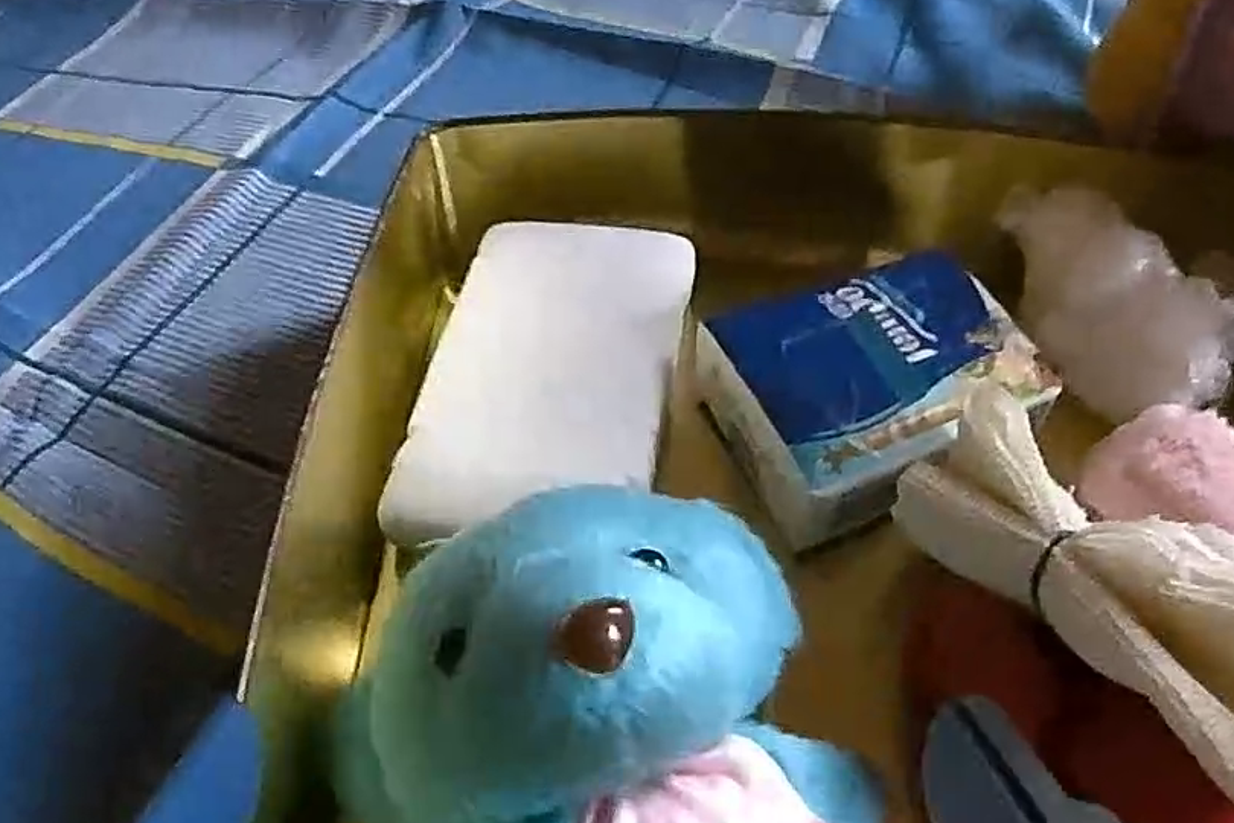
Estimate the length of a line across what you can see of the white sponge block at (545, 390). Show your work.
Physical span ≈ 5.7 cm
Opposite edges: (429, 367), (664, 415)
Apparent span = √((664 - 429)² + (415 - 367)²) = 240 px
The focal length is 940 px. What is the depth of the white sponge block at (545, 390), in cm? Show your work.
Distance from the camera = focal length × physical span / apparent span = 940 × 5.7 / 240 = 22.3 cm
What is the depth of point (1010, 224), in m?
0.234
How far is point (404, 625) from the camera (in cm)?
14.8
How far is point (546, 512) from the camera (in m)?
0.153
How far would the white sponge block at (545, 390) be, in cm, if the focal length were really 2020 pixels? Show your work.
Distance from the camera = focal length × physical span / apparent span = 2020 × 5.7 / 240 = 48.0 cm
